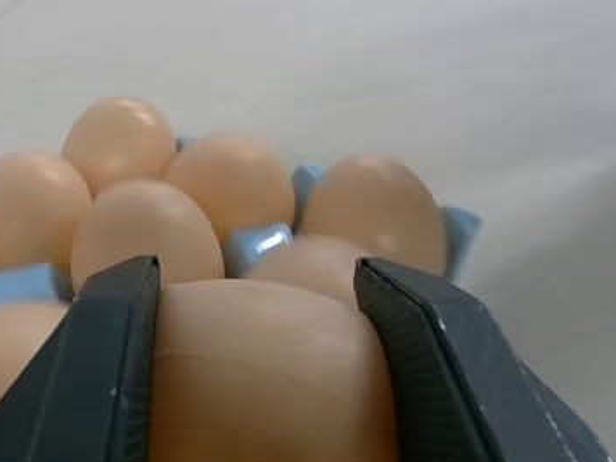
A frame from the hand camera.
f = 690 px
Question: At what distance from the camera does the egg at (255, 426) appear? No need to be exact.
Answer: 3in

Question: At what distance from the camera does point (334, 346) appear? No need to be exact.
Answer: 3in

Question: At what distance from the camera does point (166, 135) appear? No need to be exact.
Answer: 9in

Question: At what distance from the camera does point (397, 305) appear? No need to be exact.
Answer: 3in

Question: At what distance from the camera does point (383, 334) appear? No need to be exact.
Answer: 4in

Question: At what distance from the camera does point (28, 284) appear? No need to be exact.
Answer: 7in

